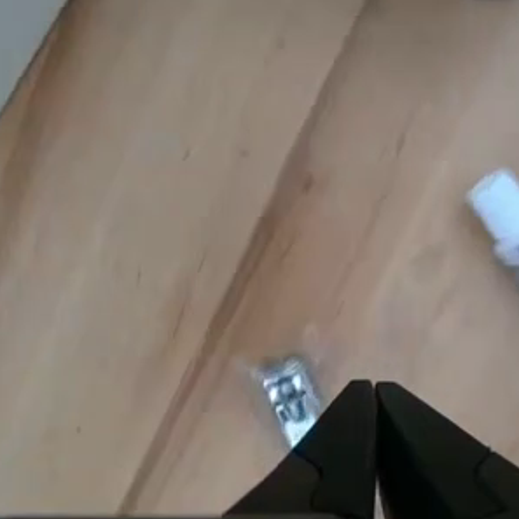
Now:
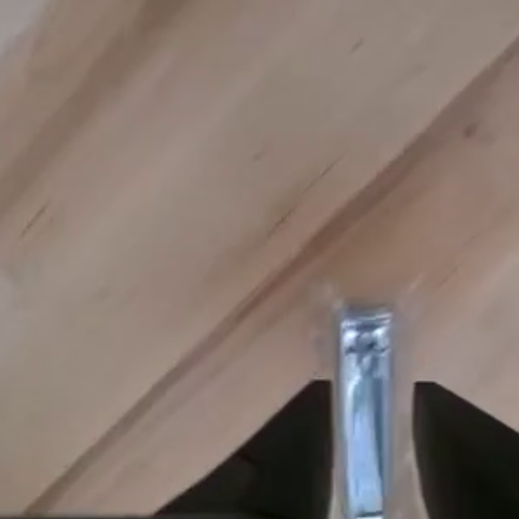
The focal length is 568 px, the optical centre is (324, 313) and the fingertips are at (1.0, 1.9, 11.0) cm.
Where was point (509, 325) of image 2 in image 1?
[409, 330]
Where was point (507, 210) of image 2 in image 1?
[367, 235]
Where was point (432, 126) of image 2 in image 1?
[277, 191]
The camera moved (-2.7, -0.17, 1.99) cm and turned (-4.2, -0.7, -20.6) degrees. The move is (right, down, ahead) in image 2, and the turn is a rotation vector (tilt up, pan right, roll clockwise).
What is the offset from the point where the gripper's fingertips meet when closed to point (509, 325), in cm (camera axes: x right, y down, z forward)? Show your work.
In image 1: (409, 330)
Lens distortion: small
With the camera's turn undone = (409, 330) rotated by (4.2, 0.7, 20.6) degrees = (412, 319)
Shift in x = 412 − 509 = -97 px
Pixels from centre = 412 − 324 = 88 px
Depth = (focal length × move right − pixels from centre × move ahead) ÷ shift = (568 × (-2.7) − 88 × 1.99) ÷ (-97) = (-1533.6 − 175.12) ÷ (-97) = -1708.72 ÷ (-97) = 17.6 cm
Right of the camera = (x − centre x) × depth ÷ focal length = (509 − 324) × 17.6 ÷ 568 = 5.7 cm
Down from the camera = (y − centre y) × depth ÷ focal length = (325 − 313) × 17.6 ÷ 568 = 0.4 cm
From the fingertips = (right, down, depth) − fingertips = (5.7, 0.4, 17.6) − (1.0, 1.9, 11.0) = (4.7, -1.5, 6.6) cm
If I closed now, would that point be between the fingertips? no
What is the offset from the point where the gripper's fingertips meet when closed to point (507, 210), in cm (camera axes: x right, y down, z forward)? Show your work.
In image 1: (367, 235)
Lens distortion: small
With the camera's turn undone = (367, 235) rotated by (4.2, 0.7, 20.6) degrees = (407, 215)
Shift in x = 407 − 507 = -100 px
Pixels from centre = 407 − 324 = 83 px
Depth = (focal length × move right − pixels from centre × move ahead) ÷ shift = (568 × (-2.7) − 83 × 1.99) ÷ (-100) = (-1533.6 − 165.17) ÷ (-100) = -1698.77 ÷ (-100) = 17.0 cm
Right of the camera = (x − centre x) × depth ÷ focal length = (507 − 324) × 17.0 ÷ 568 = 5.5 cm
Down from the camera = (y − centre y) × depth ÷ focal length = (210 − 313) × 17.0 ÷ 568 = -3.1 cm
From the fingertips = (right, down, depth) − fingertips = (5.5, -3.1, 17.0) − (1.0, 1.9, 11.0) = (4.5, -5.0, 6.0) cm
If I closed now, would that point be between the fingertips? no
